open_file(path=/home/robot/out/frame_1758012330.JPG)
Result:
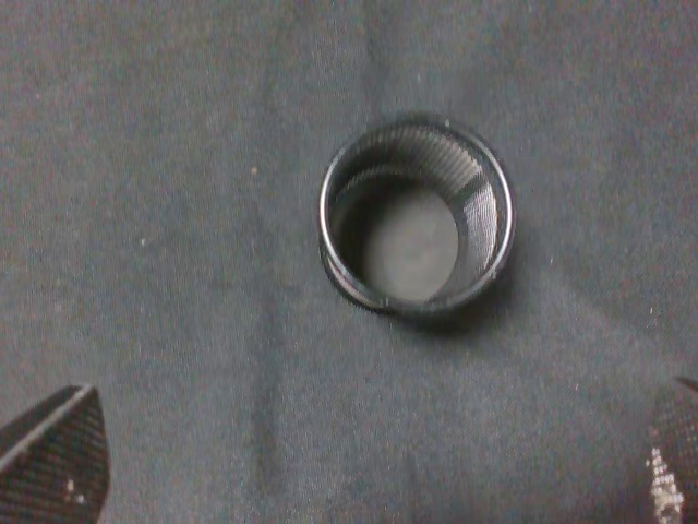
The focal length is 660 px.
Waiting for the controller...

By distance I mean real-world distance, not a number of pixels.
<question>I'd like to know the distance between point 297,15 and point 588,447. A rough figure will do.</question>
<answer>around 0.30 m</answer>
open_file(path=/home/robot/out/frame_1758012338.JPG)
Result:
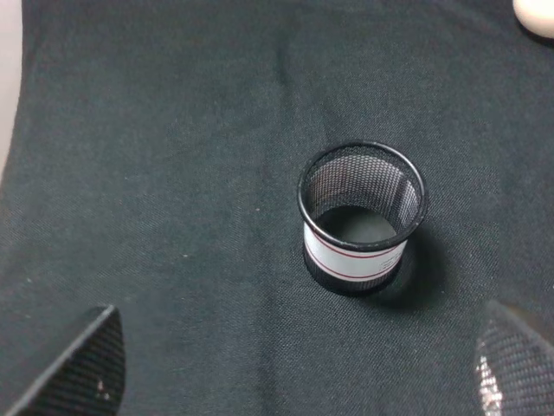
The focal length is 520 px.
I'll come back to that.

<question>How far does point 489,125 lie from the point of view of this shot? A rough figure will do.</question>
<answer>around 0.50 m</answer>
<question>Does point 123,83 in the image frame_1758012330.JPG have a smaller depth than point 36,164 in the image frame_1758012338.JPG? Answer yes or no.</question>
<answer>yes</answer>
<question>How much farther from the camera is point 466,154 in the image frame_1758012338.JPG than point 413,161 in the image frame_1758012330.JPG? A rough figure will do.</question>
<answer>0.13 m</answer>
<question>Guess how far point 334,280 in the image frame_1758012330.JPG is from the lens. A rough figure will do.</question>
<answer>around 0.37 m</answer>
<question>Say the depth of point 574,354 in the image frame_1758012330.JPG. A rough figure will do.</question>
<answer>around 0.39 m</answer>
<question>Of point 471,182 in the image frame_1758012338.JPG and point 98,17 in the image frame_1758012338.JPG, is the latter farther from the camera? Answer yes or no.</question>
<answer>yes</answer>
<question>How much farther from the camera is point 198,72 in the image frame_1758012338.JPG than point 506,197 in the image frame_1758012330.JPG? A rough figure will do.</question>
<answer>0.25 m</answer>
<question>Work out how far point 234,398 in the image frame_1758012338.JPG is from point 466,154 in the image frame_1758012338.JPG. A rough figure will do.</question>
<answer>around 0.29 m</answer>
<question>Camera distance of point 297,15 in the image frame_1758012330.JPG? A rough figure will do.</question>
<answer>around 0.40 m</answer>
